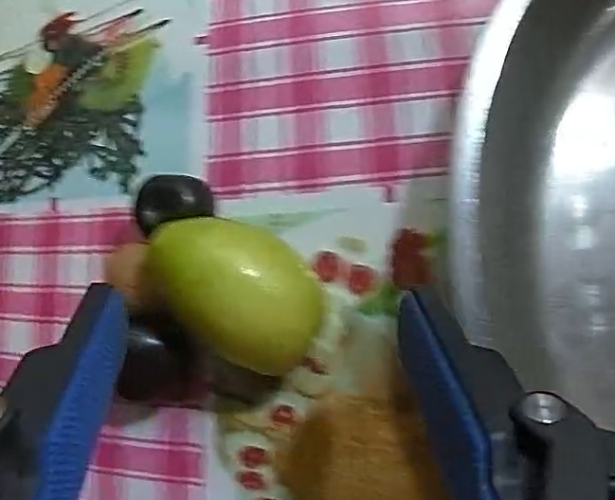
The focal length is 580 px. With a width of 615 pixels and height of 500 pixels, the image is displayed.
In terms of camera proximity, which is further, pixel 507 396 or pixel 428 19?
pixel 428 19

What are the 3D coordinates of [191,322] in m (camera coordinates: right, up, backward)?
(-0.031, -0.020, -0.155)

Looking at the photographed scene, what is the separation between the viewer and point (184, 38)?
0.206 metres

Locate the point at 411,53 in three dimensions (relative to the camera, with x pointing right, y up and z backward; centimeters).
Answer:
(3.7, 6.6, -18.9)

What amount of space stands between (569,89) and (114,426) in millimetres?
189

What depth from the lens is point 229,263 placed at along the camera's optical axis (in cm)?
15.0

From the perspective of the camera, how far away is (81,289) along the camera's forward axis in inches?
7.76

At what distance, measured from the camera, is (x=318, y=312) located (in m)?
0.159

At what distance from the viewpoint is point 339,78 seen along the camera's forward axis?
192mm

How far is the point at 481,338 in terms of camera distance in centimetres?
14.0

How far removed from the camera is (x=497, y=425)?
0.081m

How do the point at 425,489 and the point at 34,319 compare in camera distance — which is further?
the point at 34,319

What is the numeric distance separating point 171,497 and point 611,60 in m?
0.208

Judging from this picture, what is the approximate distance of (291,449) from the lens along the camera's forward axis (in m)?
0.175

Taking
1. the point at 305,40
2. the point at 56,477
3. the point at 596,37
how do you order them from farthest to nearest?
the point at 305,40 > the point at 596,37 > the point at 56,477

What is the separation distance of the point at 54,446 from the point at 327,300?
11.4cm

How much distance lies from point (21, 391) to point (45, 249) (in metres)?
0.132

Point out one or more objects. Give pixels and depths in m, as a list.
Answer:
- small brown fruit [126, 266]: 0.172 m
- steel bowl [487, 179]: 0.152 m
